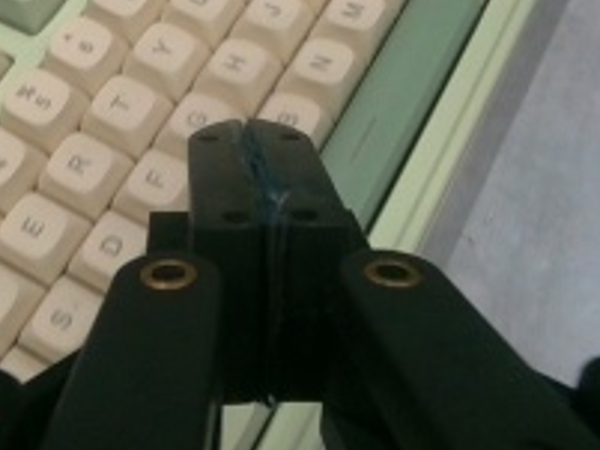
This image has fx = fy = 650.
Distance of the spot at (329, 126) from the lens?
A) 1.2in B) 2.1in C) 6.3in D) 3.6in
C
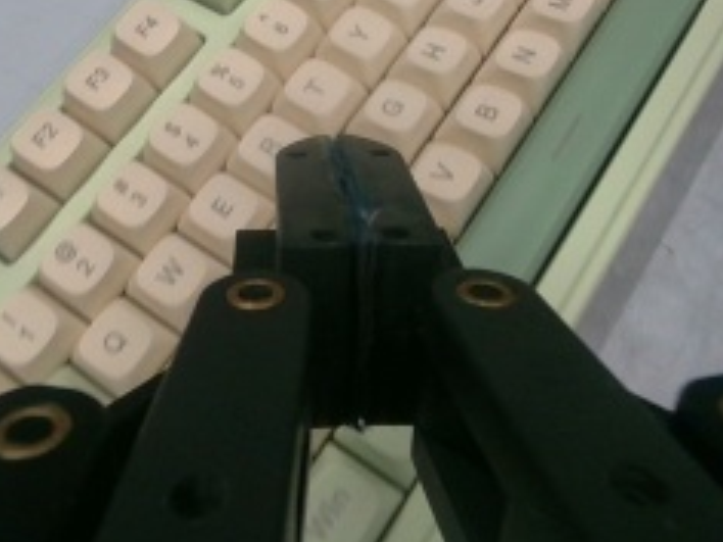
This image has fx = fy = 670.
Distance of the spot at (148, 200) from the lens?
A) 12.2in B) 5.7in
B
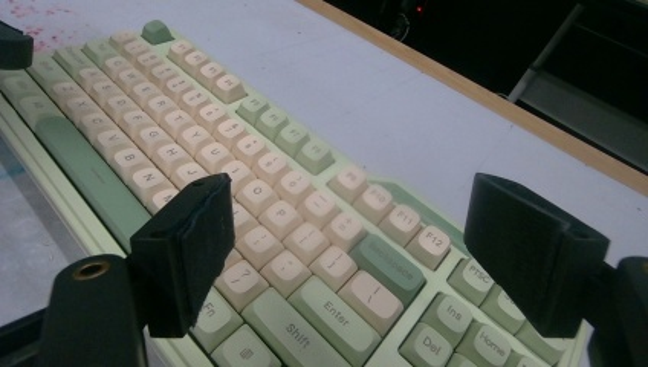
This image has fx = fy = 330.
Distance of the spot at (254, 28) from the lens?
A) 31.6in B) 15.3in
B
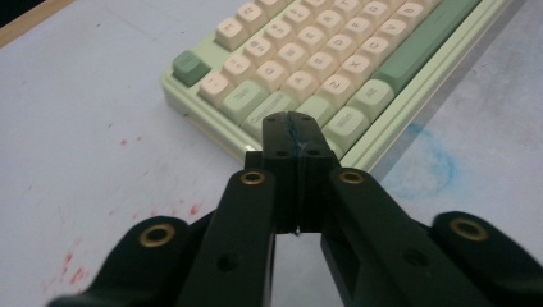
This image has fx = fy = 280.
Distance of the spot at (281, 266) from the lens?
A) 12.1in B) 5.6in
B
